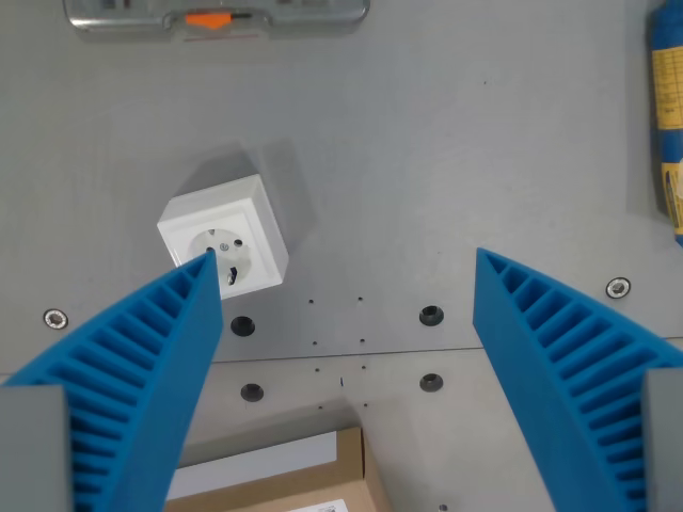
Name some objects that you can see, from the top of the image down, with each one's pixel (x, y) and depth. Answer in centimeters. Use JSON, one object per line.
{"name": "white power socket", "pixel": [235, 220], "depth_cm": 39.1}
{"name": "cardboard box", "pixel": [337, 472], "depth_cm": 47.5}

